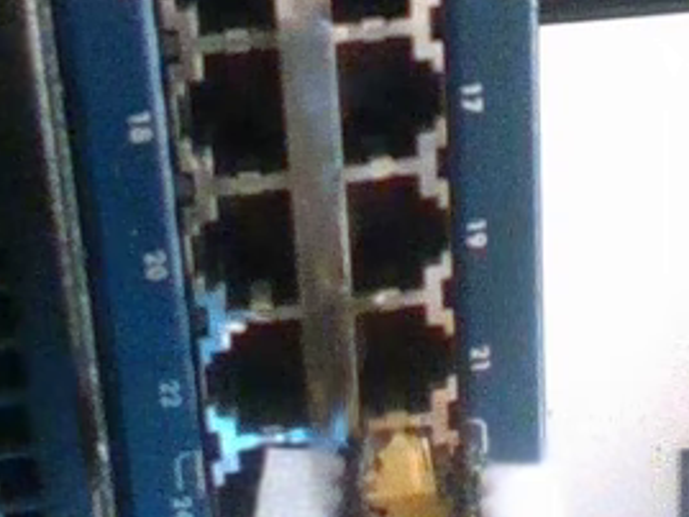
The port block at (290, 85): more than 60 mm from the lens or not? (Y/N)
Y
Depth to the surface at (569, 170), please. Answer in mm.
~3717 mm
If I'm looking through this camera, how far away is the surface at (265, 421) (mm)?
~161 mm
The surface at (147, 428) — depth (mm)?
~158 mm
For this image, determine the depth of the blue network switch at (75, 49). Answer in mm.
~141 mm
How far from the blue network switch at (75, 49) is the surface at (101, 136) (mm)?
~9 mm
